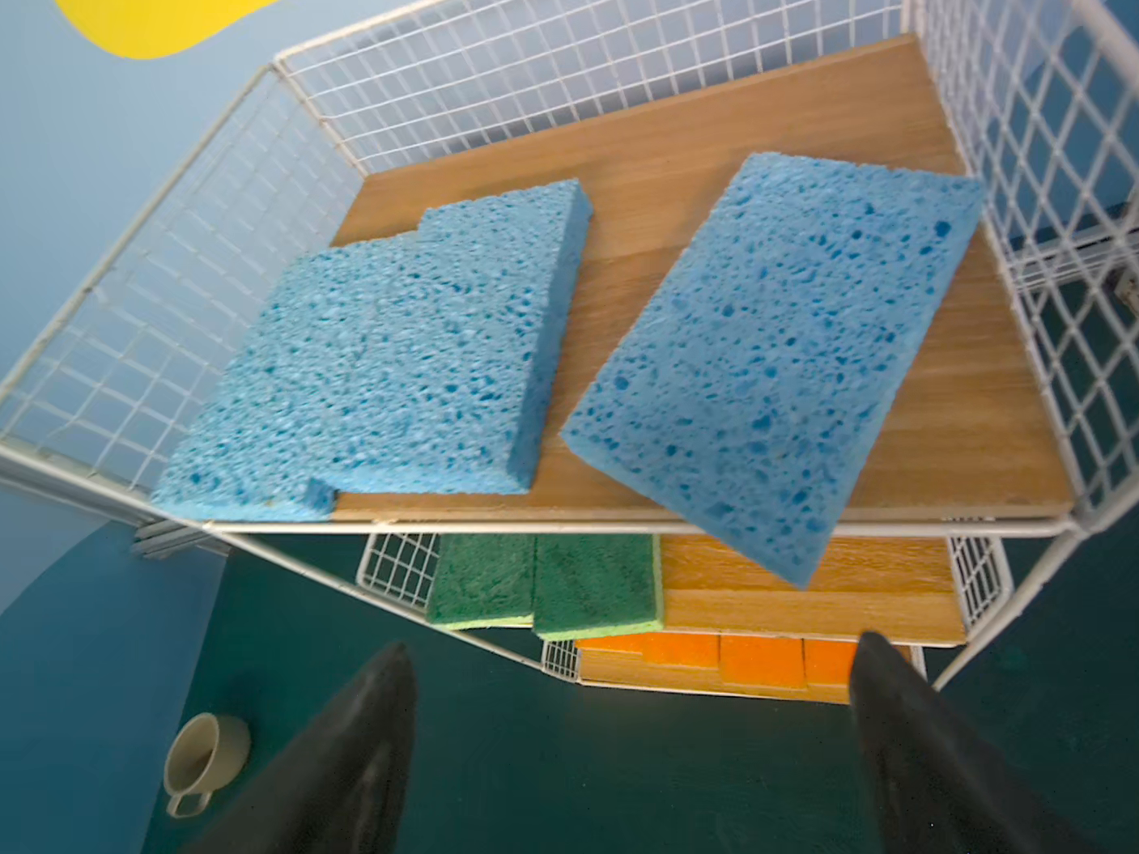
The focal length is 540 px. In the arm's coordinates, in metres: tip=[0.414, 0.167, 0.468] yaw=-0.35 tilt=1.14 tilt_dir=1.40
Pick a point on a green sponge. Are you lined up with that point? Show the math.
Green sponge: pixel (597, 575)
Spot straight below the gripper: (823, 780)
Error right in the image ~ -0.088 m
Error up in the image ~ 0.083 m
Image right, in the arm's axes = (cos(yaw), sin(yaw)) = (cos(-0.35), sin(-0.35)) = (0.939, -0.343)
Image up, in the arm's axes = (-sin(yaw), cos(yaw)) = (0.343, 0.939)
Move = error right * image right + error up * image up = -0.088 * (0.939, -0.343) + 0.083 * (0.343, 0.939) = (-0.054, 0.108) m
New position = tip + move = (0.414, 0.167) + (-0.054, 0.108) = (0.360, 0.275) m
Length of the move = sqrt((-0.054)**2 + 0.108**2) = 0.121 m
Lined up (within 0.02 m)? 0.121 >= 0.02, so no
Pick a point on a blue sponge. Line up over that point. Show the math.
Blue sponge: pixel (733, 410)
Spot straight below the gripper: (823, 780)
Error right in the image ~ 0.022 m (measured in the arm's xy plane; from this camera angle, the point appears left of the landing spot)
Error up in the image ~ 0.061 m
Image right, in the arm's axes = (cos(yaw), sin(yaw)) = (cos(-0.35), sin(-0.35)) = (0.939, -0.343)
Image up, in the arm's axes = (-sin(yaw), cos(yaw)) = (0.343, 0.939)
Move = error right * image right + error up * image up = 0.022 * (0.939, -0.343) + 0.061 * (0.343, 0.939) = (0.042, 0.050) m
New position = tip + move = (0.414, 0.167) + (0.042, 0.050) = (0.456, 0.217) m
Length of the move = sqrt(0.042**2 + 0.050**2) = 0.065 m
Already lined up (within 0.02 m)? 0.065 >= 0.02, so no
